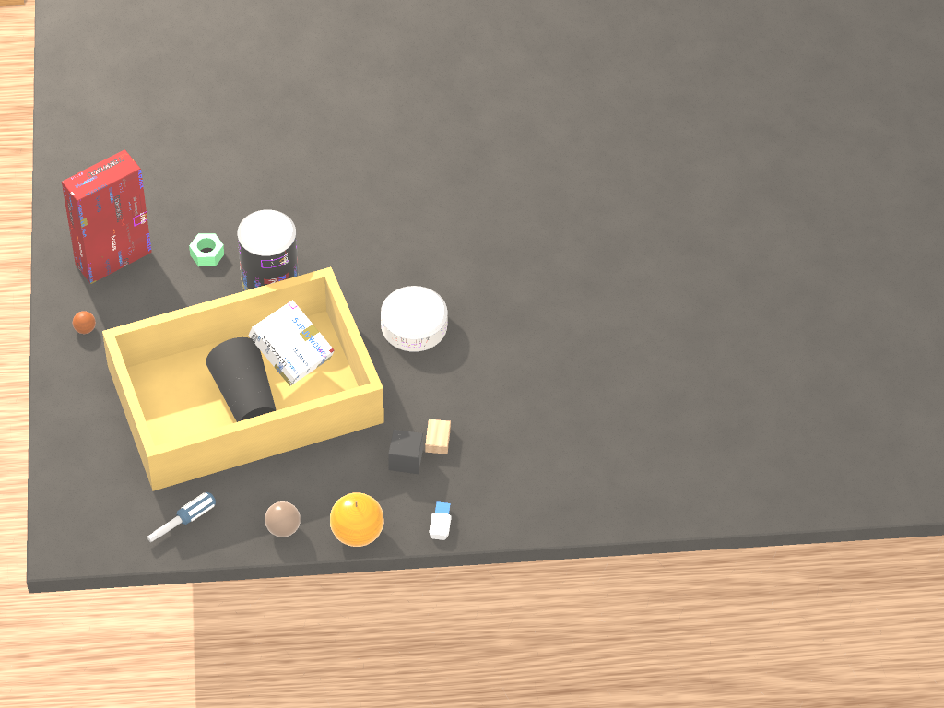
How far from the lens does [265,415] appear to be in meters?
3.239

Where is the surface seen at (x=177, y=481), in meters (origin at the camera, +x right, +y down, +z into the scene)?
(-0.361, 0.157, 3.264)

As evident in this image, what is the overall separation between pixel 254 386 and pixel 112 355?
181mm

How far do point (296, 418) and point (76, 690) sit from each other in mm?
848

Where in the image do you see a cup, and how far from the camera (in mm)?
[241,378], 3281 mm

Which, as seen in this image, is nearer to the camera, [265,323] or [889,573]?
[265,323]

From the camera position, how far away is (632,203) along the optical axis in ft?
11.619

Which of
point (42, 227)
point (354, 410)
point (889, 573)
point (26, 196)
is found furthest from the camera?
point (26, 196)

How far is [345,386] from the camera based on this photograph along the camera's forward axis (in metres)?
3.354

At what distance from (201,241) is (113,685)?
0.782 metres

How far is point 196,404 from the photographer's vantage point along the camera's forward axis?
3335 mm

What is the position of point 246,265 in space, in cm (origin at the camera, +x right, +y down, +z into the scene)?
(-28.6, -11.2, 337.9)

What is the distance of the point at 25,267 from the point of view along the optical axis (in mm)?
4348

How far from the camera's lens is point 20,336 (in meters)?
4.267

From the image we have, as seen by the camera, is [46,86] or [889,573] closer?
[46,86]

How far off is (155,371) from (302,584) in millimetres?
735

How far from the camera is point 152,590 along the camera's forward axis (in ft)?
13.107

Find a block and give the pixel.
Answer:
[438,436]

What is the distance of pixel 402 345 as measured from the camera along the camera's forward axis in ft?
11.088
